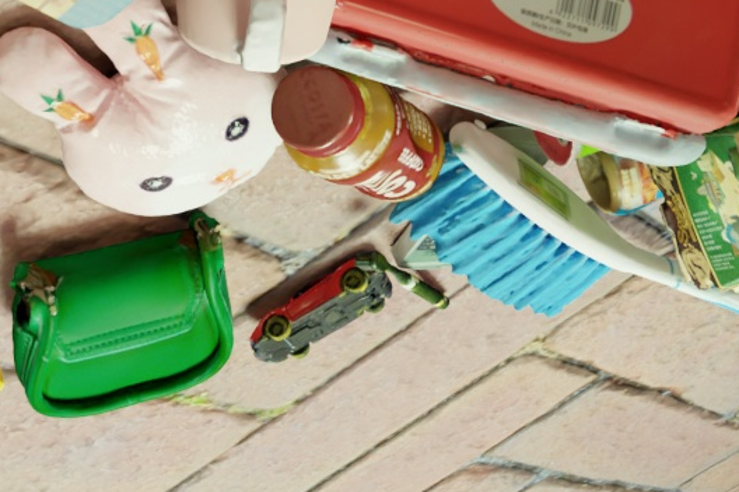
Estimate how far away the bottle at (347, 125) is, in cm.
65.9
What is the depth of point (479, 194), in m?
0.84
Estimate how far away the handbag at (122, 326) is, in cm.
75.1
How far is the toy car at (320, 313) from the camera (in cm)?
88.0
